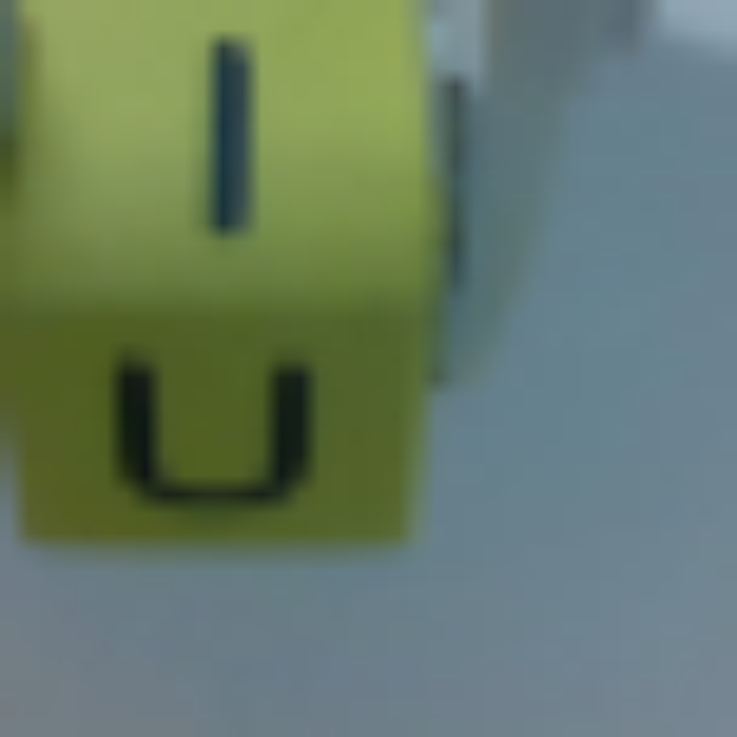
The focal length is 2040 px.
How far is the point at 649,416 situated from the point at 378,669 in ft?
0.232

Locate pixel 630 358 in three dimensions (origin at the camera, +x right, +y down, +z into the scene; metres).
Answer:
(0.041, -0.002, 0.320)

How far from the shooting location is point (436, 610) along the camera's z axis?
0.351 m

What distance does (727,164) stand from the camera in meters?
0.300

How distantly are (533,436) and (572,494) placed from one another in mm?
13

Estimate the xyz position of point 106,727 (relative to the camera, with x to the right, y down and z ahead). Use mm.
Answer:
(-47, 65, 372)

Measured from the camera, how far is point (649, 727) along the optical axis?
359 mm

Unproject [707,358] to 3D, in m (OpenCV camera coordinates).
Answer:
(0.052, -0.002, 0.318)

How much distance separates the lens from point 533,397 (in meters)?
0.325

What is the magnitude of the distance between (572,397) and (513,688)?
61 millimetres

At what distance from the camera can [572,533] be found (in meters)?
0.339

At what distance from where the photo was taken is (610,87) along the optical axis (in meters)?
0.296

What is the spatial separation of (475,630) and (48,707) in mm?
80

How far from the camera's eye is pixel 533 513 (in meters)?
0.337

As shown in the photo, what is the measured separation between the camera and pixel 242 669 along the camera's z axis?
14.25 inches

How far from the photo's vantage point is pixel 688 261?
1.016 ft
